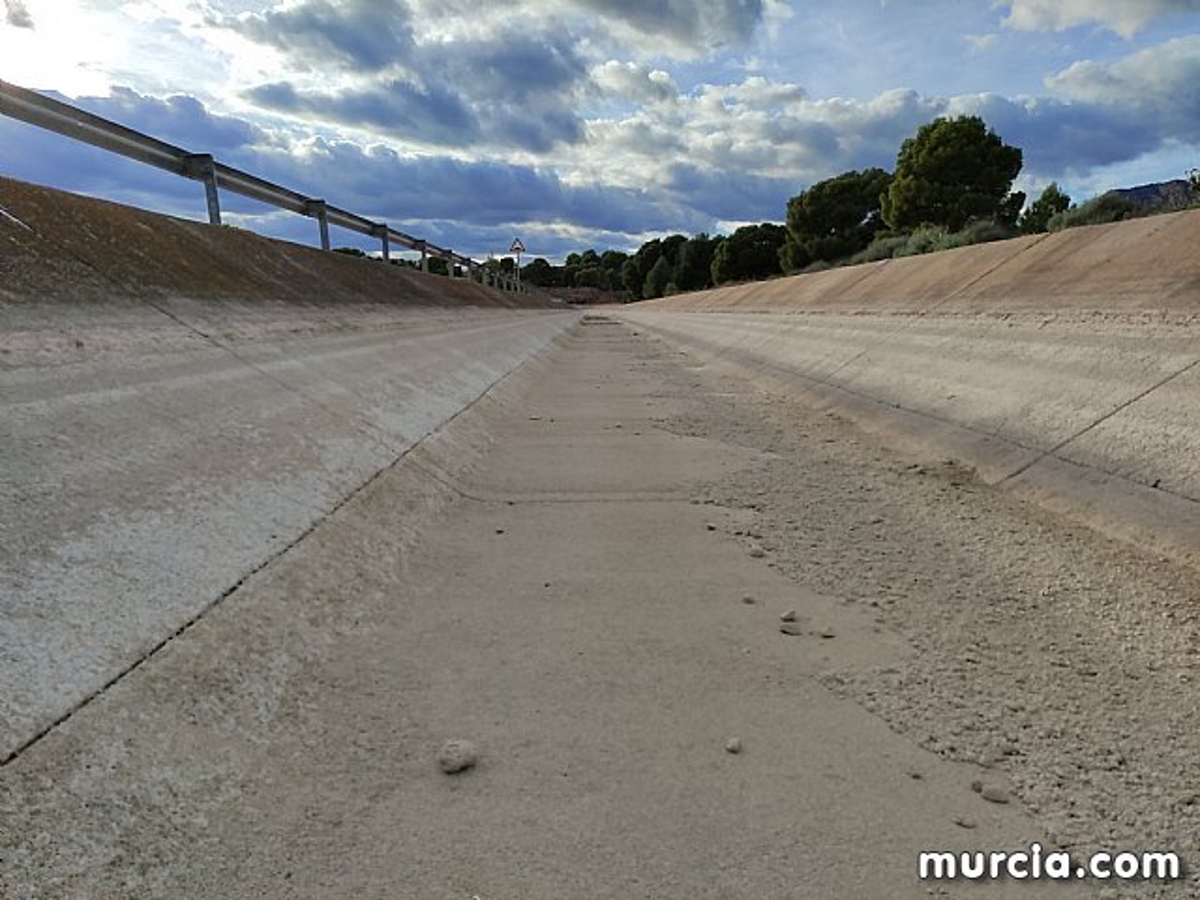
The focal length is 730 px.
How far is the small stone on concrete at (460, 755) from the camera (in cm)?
197.1
